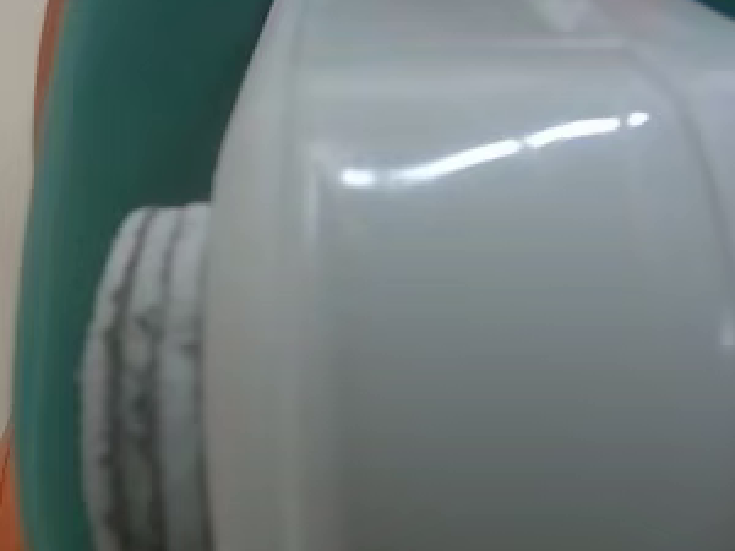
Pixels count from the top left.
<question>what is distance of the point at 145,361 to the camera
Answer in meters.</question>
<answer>0.054m</answer>
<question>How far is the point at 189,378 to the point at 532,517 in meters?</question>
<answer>0.020m</answer>
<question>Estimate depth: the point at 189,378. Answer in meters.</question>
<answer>0.053m</answer>
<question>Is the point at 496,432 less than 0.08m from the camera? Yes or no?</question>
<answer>Yes</answer>
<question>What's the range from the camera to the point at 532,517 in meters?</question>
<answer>0.050m</answer>
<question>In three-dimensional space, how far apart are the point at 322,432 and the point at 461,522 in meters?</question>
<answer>0.009m</answer>
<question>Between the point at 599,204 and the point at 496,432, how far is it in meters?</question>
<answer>0.016m</answer>
